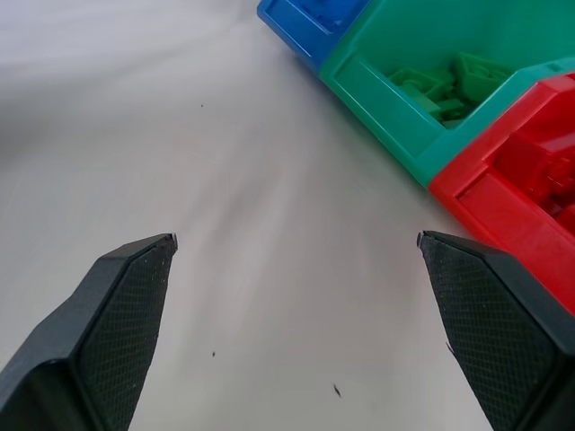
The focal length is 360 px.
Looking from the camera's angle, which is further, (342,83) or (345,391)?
(342,83)

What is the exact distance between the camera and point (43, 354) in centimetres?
5.4

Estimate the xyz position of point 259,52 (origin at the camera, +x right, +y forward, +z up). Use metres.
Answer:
(-0.021, 0.323, 0.148)

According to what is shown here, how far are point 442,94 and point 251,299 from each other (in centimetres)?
20.3

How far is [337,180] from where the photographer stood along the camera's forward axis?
0.705ft

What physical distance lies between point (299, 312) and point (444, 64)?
231mm

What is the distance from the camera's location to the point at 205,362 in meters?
0.144

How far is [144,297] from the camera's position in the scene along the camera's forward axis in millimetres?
78

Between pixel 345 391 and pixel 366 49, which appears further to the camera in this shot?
pixel 366 49

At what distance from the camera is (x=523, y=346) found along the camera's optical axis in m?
0.062

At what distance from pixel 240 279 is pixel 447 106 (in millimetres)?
189

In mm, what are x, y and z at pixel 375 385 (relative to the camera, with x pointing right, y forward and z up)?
(36, 138, -67)

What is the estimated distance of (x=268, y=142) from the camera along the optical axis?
0.785ft

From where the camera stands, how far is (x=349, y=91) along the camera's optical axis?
235 millimetres

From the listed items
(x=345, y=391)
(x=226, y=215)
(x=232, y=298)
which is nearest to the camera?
(x=345, y=391)

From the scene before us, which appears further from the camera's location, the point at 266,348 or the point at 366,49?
the point at 366,49

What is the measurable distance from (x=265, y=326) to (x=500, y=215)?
121 millimetres

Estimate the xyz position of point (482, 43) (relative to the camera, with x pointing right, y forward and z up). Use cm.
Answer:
(15.9, 28.1, 13.7)

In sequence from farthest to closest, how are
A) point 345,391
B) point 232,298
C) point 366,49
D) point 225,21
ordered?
point 225,21
point 366,49
point 232,298
point 345,391

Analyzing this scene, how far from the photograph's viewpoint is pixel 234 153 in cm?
23.2

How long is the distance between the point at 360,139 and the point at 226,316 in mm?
147

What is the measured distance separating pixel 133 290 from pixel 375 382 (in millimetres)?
107

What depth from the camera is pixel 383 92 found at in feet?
0.718
